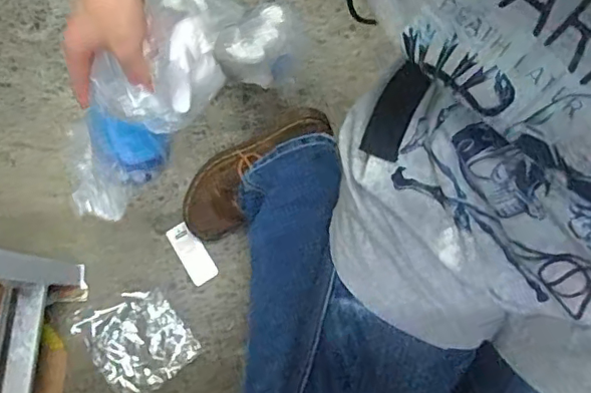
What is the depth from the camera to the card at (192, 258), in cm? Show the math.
Edges: (175, 225), (208, 281)
True size across the line of sight ≈ 9.5 cm
Size in the image = √((208 − 175)² + (281 − 225)²) = 65 px
Focal length ≈ 560 px
Depth = focal length × true size ÷ size in the image = 560 × 9.5 ÷ 65 = 81.8 cm
